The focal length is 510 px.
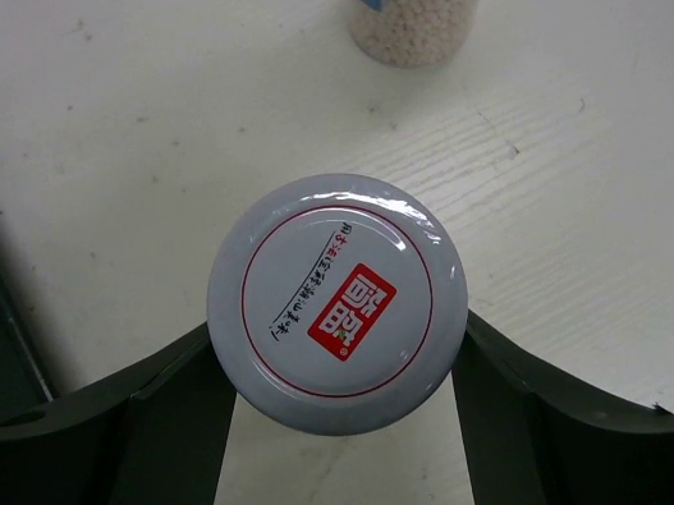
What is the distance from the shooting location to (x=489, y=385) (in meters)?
0.102

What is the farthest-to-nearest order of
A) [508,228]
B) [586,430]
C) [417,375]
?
[508,228] → [417,375] → [586,430]

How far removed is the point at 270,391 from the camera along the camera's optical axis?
11.2cm

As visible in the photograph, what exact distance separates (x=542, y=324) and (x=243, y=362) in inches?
5.79

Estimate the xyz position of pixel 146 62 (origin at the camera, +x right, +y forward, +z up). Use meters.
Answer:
(-0.090, 0.241, 0.090)

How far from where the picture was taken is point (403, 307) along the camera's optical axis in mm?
112

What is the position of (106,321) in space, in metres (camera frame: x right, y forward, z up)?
(-0.101, 0.226, -0.031)

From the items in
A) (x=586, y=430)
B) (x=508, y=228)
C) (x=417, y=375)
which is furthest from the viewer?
(x=508, y=228)

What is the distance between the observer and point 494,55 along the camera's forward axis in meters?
0.229

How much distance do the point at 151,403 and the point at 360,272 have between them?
0.050m

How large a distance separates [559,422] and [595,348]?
0.164 m

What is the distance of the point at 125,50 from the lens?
9.55 inches

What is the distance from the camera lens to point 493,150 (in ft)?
0.732

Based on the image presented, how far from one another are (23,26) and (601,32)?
275mm

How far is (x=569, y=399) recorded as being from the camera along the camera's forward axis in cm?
7.8

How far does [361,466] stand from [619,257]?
0.469ft

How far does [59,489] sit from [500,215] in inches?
7.67

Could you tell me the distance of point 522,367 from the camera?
9.4 centimetres

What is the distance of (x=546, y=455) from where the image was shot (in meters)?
0.069

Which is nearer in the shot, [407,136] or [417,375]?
[417,375]

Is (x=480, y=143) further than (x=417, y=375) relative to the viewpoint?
Yes

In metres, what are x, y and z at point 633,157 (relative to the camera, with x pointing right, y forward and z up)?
(0.133, 0.218, 0.042)

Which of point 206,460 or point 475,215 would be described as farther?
point 475,215
